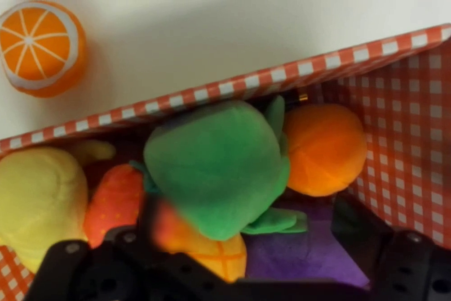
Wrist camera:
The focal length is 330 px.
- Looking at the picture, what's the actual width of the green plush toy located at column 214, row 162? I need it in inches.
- 2.2 inches
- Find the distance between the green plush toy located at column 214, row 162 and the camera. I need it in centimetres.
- 14.2 centimetres
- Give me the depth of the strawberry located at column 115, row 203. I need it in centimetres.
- 15.9 centimetres
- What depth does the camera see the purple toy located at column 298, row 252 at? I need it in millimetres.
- 185 millimetres
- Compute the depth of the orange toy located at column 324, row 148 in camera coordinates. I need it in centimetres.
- 18.1 centimetres
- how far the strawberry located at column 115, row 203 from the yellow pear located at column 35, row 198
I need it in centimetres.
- 3.6 centimetres
